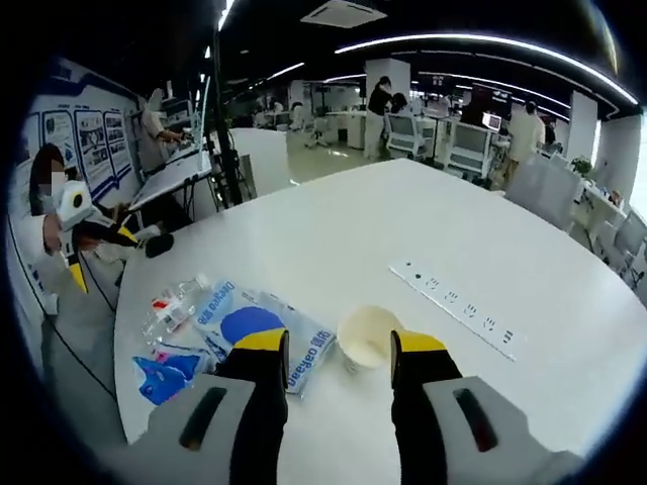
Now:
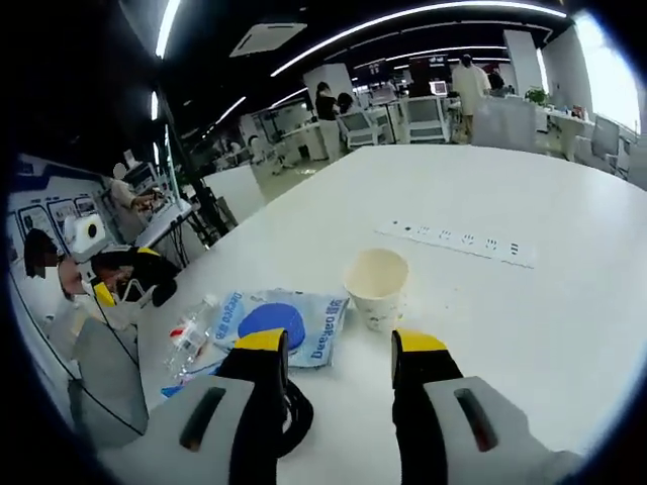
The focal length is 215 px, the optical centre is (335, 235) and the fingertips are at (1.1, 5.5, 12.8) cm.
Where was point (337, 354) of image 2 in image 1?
[310, 387]
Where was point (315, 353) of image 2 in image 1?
[290, 379]
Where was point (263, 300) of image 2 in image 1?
[254, 301]
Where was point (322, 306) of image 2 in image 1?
[310, 334]
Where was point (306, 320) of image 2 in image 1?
[292, 342]
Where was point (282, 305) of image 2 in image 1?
[272, 315]
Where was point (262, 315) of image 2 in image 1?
[250, 317]
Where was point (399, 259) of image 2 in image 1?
[396, 323]
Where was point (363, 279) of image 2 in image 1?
[355, 335]
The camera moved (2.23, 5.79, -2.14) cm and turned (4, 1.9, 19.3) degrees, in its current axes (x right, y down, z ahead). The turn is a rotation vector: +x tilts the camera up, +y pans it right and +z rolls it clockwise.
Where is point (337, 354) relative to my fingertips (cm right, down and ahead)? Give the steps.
Same point in image 1: (310, 387)
Lens distortion: too large to triangulate
Depth by eye ≈ 22.5 cm
Right of the camera ≈ 0.3 cm
Down from the camera ≈ 14.0 cm
Offset = (right, down, depth) − fingertips = (0.3, 14.0, 22.5) − (1.1, 5.5, 12.8) = (-0.8, 8.5, 9.7) cm
Between the fingers? no
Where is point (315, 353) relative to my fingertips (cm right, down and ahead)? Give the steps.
Same point in image 1: (290, 379)
Lens distortion: too large to triangulate
Depth by eye ≈ 20.8 cm
Right of the camera ≈ -2.1 cm
Down from the camera ≈ 12.9 cm
Offset = (right, down, depth) − fingertips = (-2.1, 12.9, 20.8) − (1.1, 5.5, 12.8) = (-3.2, 7.4, 8.0) cm
Between the fingers? no
